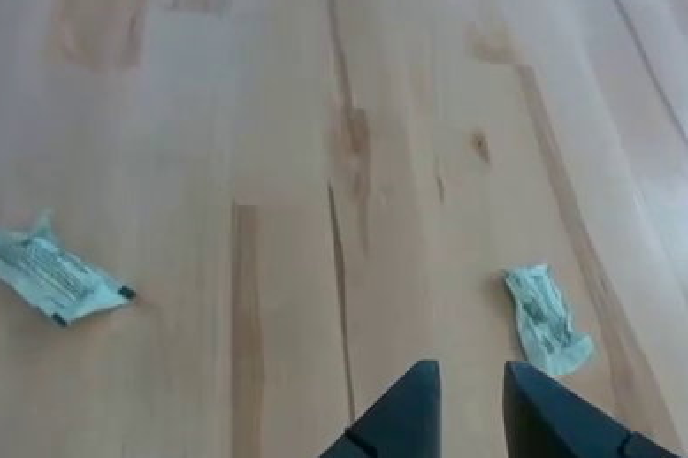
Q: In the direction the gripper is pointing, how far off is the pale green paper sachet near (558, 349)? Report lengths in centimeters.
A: 13.3 cm.
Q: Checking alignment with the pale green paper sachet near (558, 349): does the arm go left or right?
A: Right.
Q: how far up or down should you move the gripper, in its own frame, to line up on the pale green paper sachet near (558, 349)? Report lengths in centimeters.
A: Down 5.6 cm.
